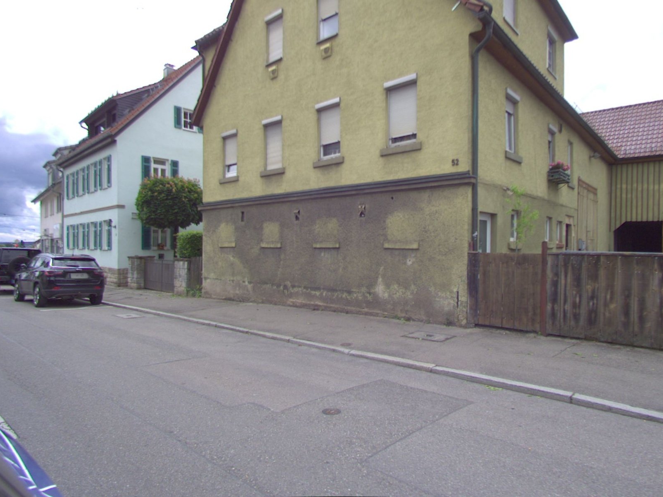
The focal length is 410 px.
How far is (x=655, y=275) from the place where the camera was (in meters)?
5.92

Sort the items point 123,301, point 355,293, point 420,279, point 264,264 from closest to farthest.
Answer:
point 420,279
point 355,293
point 264,264
point 123,301

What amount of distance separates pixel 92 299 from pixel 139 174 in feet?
26.5

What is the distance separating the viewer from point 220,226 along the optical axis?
44.7ft

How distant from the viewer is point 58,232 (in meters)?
27.5

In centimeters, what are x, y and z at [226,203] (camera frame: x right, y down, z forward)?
(-332, -140, 1327)

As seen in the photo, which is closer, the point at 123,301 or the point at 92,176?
the point at 123,301

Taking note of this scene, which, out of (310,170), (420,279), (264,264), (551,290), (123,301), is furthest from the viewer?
(123,301)

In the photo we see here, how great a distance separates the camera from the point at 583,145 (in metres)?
15.7

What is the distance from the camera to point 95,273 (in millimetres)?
13377

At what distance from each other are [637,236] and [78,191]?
115 feet

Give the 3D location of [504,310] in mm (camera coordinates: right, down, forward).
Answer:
(3162, 1101, 7476)

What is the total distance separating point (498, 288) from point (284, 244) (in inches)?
235

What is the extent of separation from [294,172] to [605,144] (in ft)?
45.3

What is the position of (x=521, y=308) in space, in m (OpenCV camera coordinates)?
(3.37, 1.04, 7.24)

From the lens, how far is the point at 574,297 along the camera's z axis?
6.69 metres

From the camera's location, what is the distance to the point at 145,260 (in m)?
18.7

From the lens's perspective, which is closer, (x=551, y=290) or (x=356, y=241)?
(x=551, y=290)

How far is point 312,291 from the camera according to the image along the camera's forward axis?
35.3ft

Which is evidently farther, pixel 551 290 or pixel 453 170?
pixel 453 170

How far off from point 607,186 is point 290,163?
16.8 meters

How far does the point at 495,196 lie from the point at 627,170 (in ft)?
51.4

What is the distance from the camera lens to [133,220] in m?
20.0
